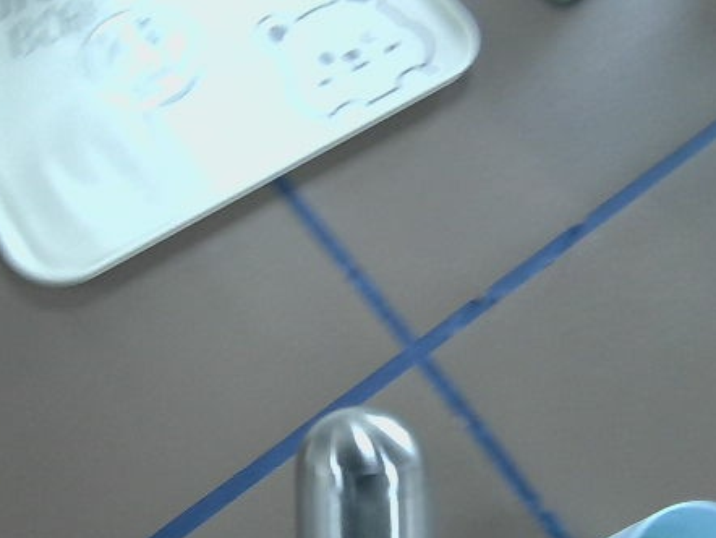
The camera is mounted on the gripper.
Of the two, the spot at (128, 240) and the spot at (571, 67), the one nearest the camera is the spot at (128, 240).
Looking through the camera, the spot at (433, 394) is about 0.400 m away.
Along the camera's viewing axis, the spot at (426, 206) is 0.449 m out.
The spot at (93, 10) has a depth from the camera of 0.460 m.
